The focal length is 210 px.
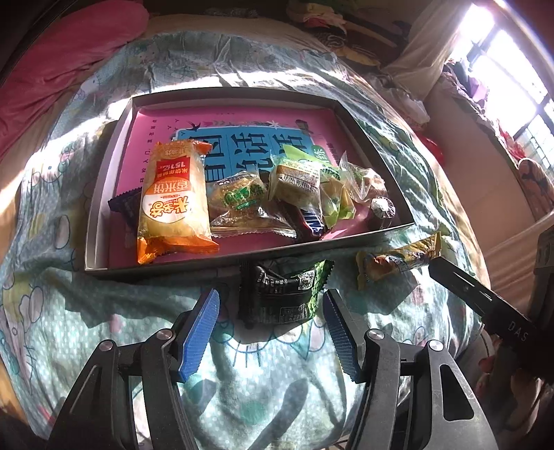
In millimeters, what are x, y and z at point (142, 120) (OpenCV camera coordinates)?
(-163, -146, 202)

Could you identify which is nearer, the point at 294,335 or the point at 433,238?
the point at 294,335

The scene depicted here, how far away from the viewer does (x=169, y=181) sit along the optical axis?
4.99 inches

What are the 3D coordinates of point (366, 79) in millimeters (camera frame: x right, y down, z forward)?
(652, -1109, 1089)

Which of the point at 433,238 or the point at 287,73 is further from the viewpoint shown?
the point at 287,73

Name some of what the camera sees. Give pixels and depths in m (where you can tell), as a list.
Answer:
- orange rice-cake pack [172, 204]: 0.120 m
- pink quilt [69, 52]
- dark green-edged packet [282, 294]: 0.144 m
- grey box lid [103, 166]: 0.142 m

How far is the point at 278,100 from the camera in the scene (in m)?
0.264

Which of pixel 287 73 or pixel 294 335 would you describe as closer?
pixel 294 335

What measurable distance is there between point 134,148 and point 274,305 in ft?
0.710

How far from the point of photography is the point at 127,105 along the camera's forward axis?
180mm

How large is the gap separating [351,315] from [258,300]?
0.228ft

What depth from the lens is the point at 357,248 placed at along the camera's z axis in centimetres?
19.8

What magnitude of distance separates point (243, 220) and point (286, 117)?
19.8 centimetres

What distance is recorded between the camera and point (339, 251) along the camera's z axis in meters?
0.191

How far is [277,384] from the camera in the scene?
137 millimetres

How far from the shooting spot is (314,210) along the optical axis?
173 mm

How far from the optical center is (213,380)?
12.6 cm

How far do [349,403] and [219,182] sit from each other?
0.225 m
